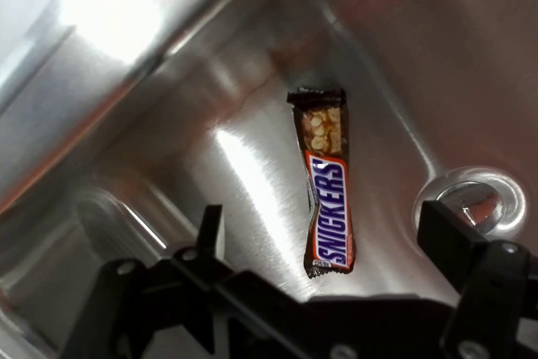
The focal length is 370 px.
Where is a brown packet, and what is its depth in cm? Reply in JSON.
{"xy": [321, 115], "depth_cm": 20.9}
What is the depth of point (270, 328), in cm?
7.9
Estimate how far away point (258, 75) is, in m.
0.23
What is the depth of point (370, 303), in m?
0.10
